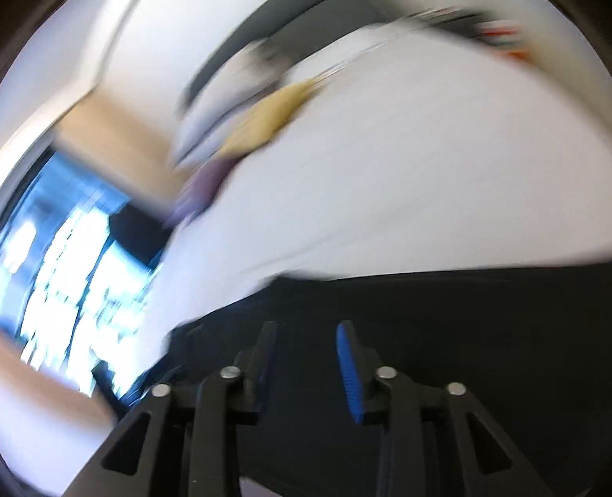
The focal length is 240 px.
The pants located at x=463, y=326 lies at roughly 14.2 cm from the camera.
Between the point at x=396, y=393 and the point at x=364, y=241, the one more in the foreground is the point at x=396, y=393.
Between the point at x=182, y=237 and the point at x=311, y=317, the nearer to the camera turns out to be the point at x=311, y=317.
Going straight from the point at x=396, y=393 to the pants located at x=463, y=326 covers 11.8 cm.
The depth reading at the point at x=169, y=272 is 92.3 cm.
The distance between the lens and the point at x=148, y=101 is 174.3 cm.
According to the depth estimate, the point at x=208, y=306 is 47.2 cm from the camera.
